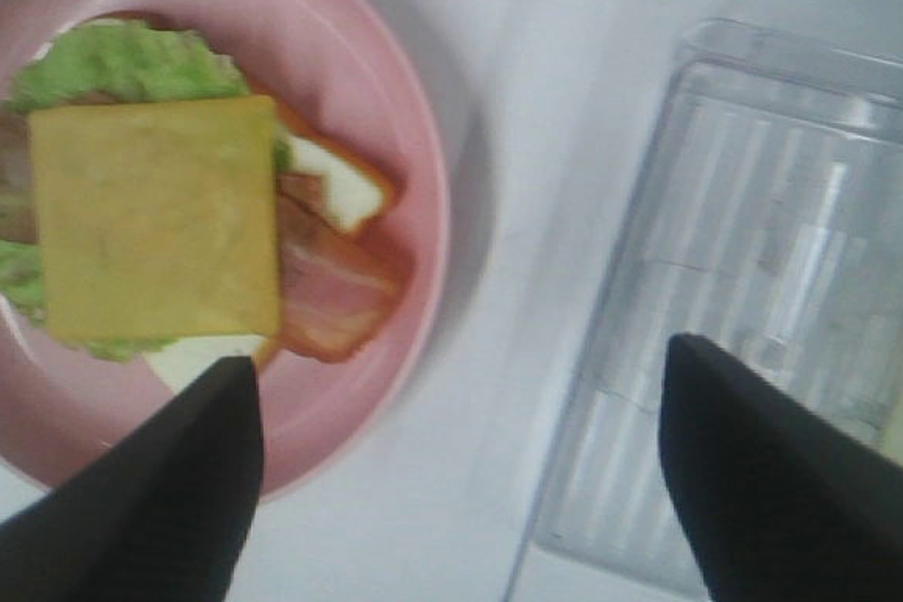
Question: Does the yellow cheese square at 153,192 fit in 40 millimetres of space side to side? True or false?
Answer: False

Question: the yellow cheese square at 153,192 or the pink plate at 49,406 nearer to camera
Answer: The yellow cheese square

